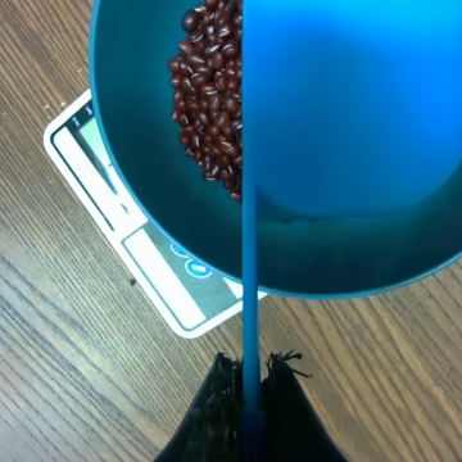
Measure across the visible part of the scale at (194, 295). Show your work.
Real span ≈ 15.2 cm
Edge pixels: (59, 117), (219, 324)
Apparent span = √((219 − 59)² + (324 − 117)²) = 262 px
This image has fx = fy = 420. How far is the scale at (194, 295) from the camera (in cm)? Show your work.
Distance = focal length × real span ÷ apparent span = 420 × 15.2 ÷ 262 = 24.4 cm
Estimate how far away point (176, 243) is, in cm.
15.3
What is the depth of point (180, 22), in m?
0.190
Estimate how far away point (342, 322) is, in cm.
25.6
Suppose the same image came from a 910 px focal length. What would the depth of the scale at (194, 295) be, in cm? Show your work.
Distance = focal length × real span ÷ apparent span = 910 × 15.2 ÷ 262 = 52.8 cm
